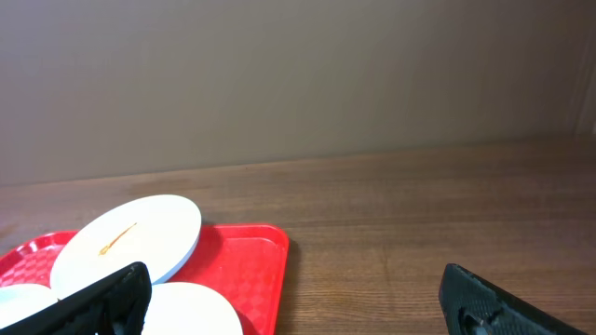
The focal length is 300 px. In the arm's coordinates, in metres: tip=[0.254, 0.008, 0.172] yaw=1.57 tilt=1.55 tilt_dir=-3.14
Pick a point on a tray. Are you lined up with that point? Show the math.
Tray: at (235, 264)
Where the gripper would land if it went straight down: below the image
Error right in the image: about -0.097 m
Error up in the image: about 0.209 m
Image right, in the arm's axes = (cos(yaw), sin(yaw)) = (cos(1.57), sin(1.57)) = (0.001, 1.000)
Image up, in the arm's axes = (-sin(yaw), cos(yaw)) = (-1.000, 0.001)
Move = error right * image right + error up * image up = -0.097 * (0.001, 1.000) + 0.209 * (-1.000, 0.001) = (-0.209, -0.097) m
New position = tip + move = (0.254, 0.008) + (-0.209, -0.097) = (0.045, -0.089) m
Distance to move = sqrt((-0.209)^2 + (-0.097)^2) = 0.230 m
Lined up (within 0.02 m)? 0.230 >= 0.02, so no
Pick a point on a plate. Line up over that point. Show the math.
Plate: at (145, 233)
Where the gripper would land if it went straight down: below the image
Error right in the image: about -0.237 m
Error up in the image: about 0.274 m
Image right, in the arm's axes = (cos(yaw), sin(yaw)) = (cos(1.57), sin(1.57)) = (0.001, 1.000)
Image up, in the arm's axes = (-sin(yaw), cos(yaw)) = (-1.000, 0.001)
Move = error right * image right + error up * image up = -0.237 * (0.001, 1.000) + 0.274 * (-1.000, 0.001) = (-0.274, -0.237) m
New position = tip + move = (0.254, 0.008) + (-0.274, -0.237) = (-0.020, -0.229) m
Distance to move = sqrt((-0.274)^2 + (-0.237)^2) = 0.362 m
Lined up before the move (within 0.02 m)? 0.362 >= 0.02, so no
